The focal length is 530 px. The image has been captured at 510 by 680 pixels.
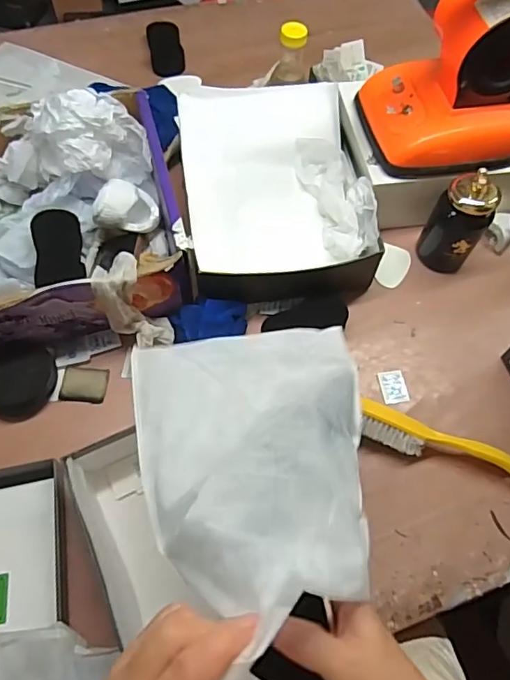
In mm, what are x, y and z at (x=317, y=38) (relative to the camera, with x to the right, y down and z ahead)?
(135, -653, 1102)

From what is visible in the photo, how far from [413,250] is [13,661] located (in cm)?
72.7

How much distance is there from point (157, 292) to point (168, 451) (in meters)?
0.315

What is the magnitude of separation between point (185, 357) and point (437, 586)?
0.393 m

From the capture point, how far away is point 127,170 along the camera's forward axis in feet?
2.518

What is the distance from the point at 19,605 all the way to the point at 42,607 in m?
0.032

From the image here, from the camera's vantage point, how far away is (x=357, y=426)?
480 mm

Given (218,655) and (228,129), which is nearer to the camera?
(218,655)

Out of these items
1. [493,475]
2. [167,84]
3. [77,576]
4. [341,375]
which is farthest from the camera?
[167,84]

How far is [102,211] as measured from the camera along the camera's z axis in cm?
71.5

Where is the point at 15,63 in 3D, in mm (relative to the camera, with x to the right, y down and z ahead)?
(-469, -540, 1003)

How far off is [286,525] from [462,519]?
1.312 ft

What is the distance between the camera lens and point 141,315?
698 mm

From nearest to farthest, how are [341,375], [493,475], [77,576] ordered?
[341,375], [77,576], [493,475]

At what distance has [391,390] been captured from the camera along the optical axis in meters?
0.714

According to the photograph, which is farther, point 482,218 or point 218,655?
point 482,218

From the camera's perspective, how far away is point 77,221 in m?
0.703

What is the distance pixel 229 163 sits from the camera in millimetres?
793

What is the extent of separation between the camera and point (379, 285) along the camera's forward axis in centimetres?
78.7

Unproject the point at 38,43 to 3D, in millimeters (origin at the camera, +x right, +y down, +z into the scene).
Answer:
(-437, -599, 1033)

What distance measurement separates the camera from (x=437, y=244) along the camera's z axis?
77.9 centimetres

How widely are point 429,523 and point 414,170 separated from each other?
472 mm

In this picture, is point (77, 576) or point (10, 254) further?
point (10, 254)
